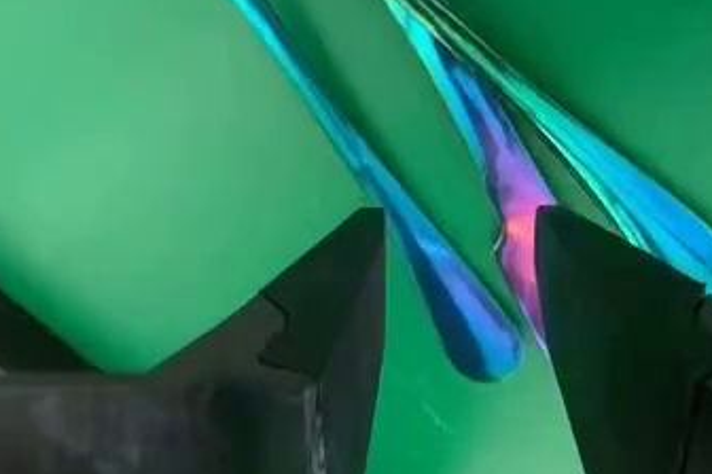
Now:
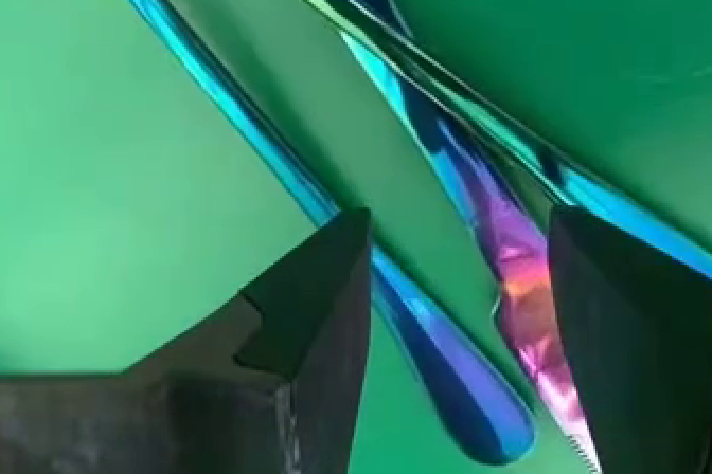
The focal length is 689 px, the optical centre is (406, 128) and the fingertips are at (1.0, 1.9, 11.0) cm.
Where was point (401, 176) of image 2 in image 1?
[423, 120]
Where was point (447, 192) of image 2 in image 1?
[464, 140]
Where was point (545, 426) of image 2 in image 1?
[530, 349]
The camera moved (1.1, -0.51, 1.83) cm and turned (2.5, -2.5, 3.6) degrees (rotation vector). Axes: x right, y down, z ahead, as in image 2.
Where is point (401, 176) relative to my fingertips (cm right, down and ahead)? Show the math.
In image 1: (423, 120)
Lens distortion: small
Corrected for the turn = (423, 120) rotated by (-2.5, 2.5, -3.6) degrees = (454, 148)
Parallax in x = 454 - 401 = 53 px
Pixels from centre = 454 - 406 = 48 px
Depth = (focal length · move right - pixels from centre · move ahead) / parallax = (689 · 1.1 - 48 · 1.83) / 53 = (757.9 - 87.84) / 53 = 670.06 / 53 = 12.6 cm
Right of the camera = (x - centre x) · depth / focal length = (401 - 406) · 12.6 / 689 = -0.1 cm
Down from the camera = (y - centre y) · depth / focal length = (176 - 128) · 12.6 / 689 = 0.9 cm
From the fingertips = (right, down, depth) - fingertips = (-0.1, 0.9, 12.6) - (1.0, 1.9, 11.0) = (-1.1, -1.0, 1.6) cm
If I closed now, would that point be between the fingertips? no
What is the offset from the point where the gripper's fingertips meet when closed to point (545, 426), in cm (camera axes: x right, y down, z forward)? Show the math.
In image 1: (530, 349)
Lens distortion: small
Corrected for the turn = (530, 349) rotated by (-2.5, 2.5, -3.6) degrees = (578, 375)
Parallax in y = 375 - 426 = -51 px
Pixels from centre = 375 - 128 = 247 px
Depth = (focal length · move down - pixels from centre · move ahead) / parallax = (689 · (-0.51) - 247 · 1.83) / (-51) = (-351.39 - 452.01) / (-51) = -803.4 / (-51) = 15.8 cm
Right of the camera = (x - centre x) · depth / focal length = (545 - 406) · 15.8 / 689 = 3.2 cm
Down from the camera = (y - centre y) · depth / focal length = (426 - 128) · 15.8 / 689 = 6.8 cm
From the fingertips = (right, down, depth) - fingertips = (3.2, 6.8, 15.8) - (1.0, 1.9, 11.0) = (2.2, 4.9, 4.8) cm
If I closed now, would that point be between the fingertips? no
